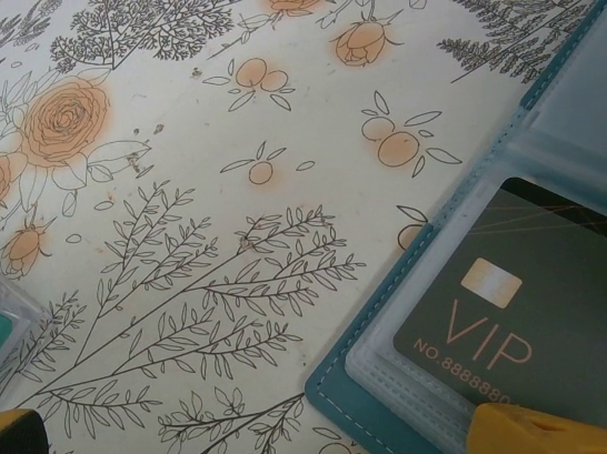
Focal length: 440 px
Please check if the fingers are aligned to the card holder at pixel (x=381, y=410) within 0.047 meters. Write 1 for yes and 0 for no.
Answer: 1
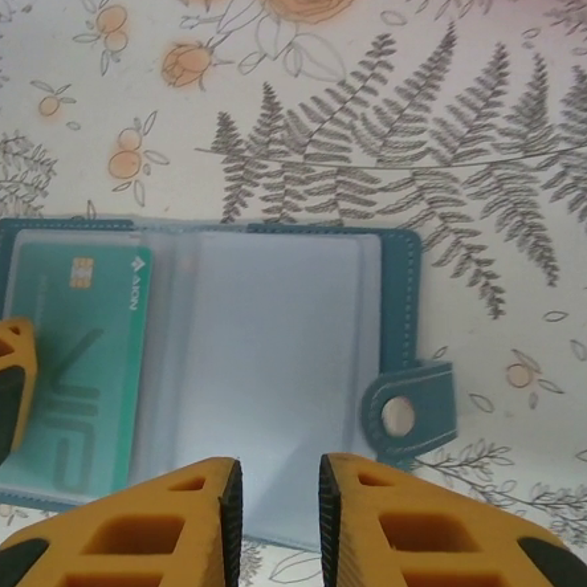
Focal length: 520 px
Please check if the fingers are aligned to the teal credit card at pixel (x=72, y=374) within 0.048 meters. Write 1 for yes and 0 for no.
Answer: 0
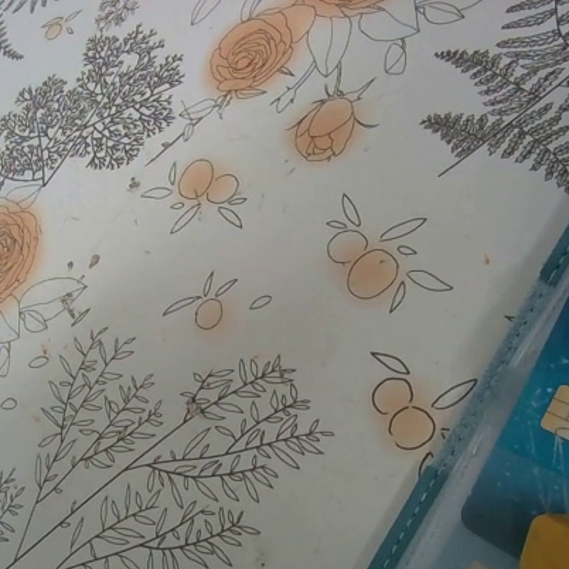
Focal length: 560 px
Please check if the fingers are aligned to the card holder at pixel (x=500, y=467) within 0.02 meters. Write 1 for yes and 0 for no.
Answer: 0
